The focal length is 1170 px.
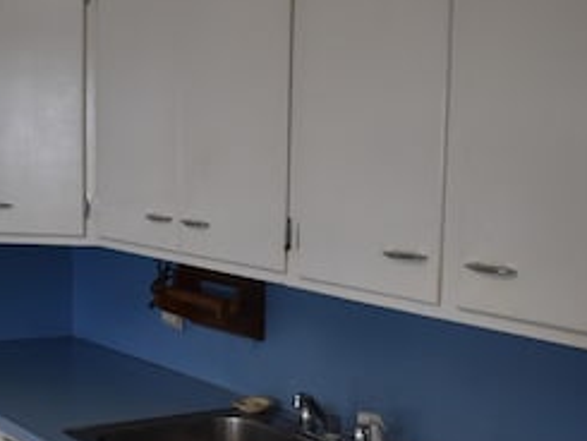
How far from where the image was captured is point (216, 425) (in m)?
2.92

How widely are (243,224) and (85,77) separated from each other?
0.86 meters

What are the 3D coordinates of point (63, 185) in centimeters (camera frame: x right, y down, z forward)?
(-63, -9, 322)

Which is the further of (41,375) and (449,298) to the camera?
(41,375)

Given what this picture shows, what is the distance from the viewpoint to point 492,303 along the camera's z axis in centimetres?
191

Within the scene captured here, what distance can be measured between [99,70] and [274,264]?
3.10 feet

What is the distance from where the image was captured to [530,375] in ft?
7.46

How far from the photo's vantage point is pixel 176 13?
277 cm

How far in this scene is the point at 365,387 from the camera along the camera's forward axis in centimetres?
270

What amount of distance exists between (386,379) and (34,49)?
4.41 ft

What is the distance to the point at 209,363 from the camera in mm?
3307

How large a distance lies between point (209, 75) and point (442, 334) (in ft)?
2.53

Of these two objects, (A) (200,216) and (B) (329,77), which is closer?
(B) (329,77)

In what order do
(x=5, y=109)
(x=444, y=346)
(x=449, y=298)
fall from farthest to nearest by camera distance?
(x=5, y=109), (x=444, y=346), (x=449, y=298)

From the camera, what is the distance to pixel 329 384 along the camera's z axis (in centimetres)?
282

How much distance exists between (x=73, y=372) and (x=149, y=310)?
30 cm

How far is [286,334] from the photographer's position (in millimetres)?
2976

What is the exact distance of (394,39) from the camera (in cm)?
212

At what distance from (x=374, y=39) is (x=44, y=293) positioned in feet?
7.02

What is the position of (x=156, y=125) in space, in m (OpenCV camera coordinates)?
(-0.33, -0.23, 2.86)

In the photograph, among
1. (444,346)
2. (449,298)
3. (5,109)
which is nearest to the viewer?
(449,298)

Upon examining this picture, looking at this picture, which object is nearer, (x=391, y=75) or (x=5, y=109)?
(x=391, y=75)

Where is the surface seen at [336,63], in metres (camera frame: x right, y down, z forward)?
(0.08, -0.30, 2.26)
